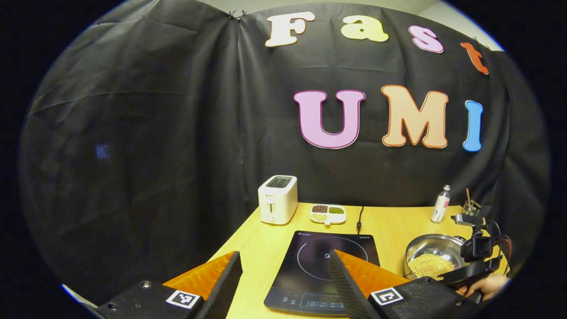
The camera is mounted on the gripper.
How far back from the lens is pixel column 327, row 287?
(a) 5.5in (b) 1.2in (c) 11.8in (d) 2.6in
c
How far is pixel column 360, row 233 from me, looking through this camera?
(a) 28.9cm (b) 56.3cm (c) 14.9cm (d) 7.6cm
b
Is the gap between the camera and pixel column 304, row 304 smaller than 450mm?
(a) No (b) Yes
b
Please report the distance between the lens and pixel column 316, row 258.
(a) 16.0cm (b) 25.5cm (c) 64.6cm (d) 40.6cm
d
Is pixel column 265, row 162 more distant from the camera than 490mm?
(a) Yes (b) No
a
